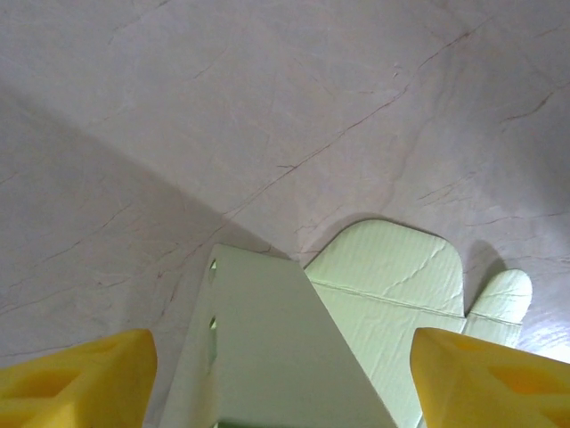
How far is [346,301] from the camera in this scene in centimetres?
17.4

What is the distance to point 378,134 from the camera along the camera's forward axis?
0.514 ft

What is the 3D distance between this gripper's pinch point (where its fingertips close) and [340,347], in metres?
0.017

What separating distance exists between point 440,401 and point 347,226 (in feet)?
0.311

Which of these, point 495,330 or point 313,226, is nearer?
point 313,226

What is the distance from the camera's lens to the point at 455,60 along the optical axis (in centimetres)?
15.5

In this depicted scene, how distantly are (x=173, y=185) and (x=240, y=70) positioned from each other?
5.4cm

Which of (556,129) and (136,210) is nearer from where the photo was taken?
(136,210)

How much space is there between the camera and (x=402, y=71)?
0.498 ft

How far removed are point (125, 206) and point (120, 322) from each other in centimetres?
5.4

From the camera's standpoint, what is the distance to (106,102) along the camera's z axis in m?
0.134

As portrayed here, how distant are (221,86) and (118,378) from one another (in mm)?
109

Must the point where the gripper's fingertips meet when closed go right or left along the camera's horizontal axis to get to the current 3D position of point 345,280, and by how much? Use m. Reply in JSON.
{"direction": "right", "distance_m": 0.031}

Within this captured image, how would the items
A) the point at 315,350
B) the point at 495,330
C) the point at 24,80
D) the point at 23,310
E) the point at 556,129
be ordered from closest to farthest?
1. the point at 315,350
2. the point at 24,80
3. the point at 23,310
4. the point at 556,129
5. the point at 495,330

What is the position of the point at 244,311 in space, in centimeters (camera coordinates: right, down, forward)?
(-1.1, 2.9, 10.4)

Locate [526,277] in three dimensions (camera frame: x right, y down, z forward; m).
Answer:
(0.138, 0.035, 0.193)

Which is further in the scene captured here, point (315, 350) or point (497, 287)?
point (497, 287)

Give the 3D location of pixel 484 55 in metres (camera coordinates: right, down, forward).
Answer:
(0.092, -0.072, 0.157)

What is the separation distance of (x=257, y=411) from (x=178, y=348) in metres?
0.109

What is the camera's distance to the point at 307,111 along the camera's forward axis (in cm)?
14.8

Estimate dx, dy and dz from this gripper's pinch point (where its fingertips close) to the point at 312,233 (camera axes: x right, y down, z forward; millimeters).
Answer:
(14, -27, 70)

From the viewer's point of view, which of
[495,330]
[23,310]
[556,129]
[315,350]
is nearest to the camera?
[315,350]

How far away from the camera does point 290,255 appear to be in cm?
16.3

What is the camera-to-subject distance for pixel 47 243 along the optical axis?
0.142 metres

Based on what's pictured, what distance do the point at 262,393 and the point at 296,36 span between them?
0.129 meters

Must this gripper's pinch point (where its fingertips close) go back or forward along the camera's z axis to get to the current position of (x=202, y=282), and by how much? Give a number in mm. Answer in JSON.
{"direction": "forward", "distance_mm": 65}

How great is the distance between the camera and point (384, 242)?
0.170 m
